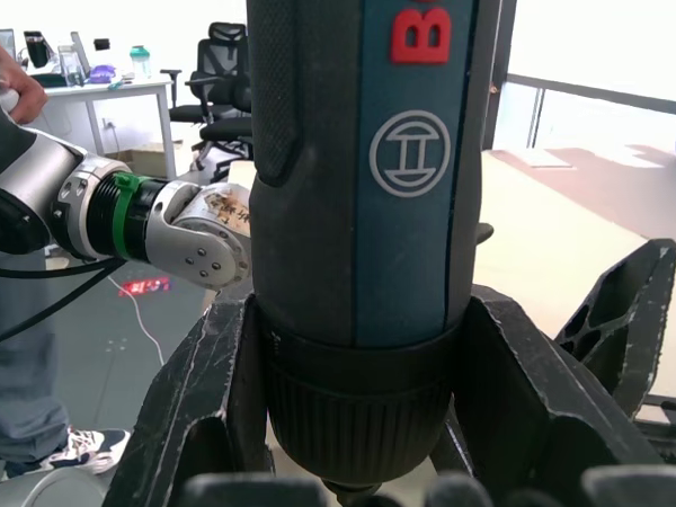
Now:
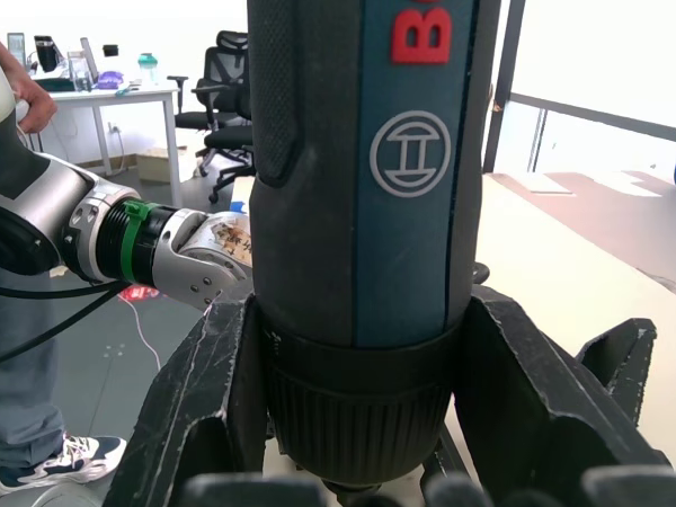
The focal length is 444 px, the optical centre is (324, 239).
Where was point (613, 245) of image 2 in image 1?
[616, 214]
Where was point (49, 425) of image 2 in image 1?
[52, 419]
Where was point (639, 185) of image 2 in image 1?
[640, 157]
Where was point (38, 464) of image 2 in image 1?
[44, 458]
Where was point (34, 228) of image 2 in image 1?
[21, 203]
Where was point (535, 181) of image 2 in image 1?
[535, 157]
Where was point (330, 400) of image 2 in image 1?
on the gripper
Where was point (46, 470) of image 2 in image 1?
[52, 464]
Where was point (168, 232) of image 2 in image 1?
[160, 203]
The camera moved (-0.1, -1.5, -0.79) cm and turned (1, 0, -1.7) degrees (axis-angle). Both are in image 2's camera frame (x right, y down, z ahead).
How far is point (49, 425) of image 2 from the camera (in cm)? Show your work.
Same point in image 1: (52, 419)
Lens distortion: small
With the camera's turn undone = (52, 419) rotated by (-1, 0, 1.7) degrees = (45, 420)
Parallax in y = 420 - 425 = -5 px, too small to triangulate
Depth ≈ 90.0 cm
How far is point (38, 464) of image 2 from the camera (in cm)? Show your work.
Same point in image 1: (44, 458)
Lens distortion: small
With the camera's turn undone = (44, 458) rotated by (-1, 0, 1.7) degrees = (35, 459)
Parallax in y = 459 - 464 = -5 px, too small to triangulate
Depth ≈ 93.8 cm
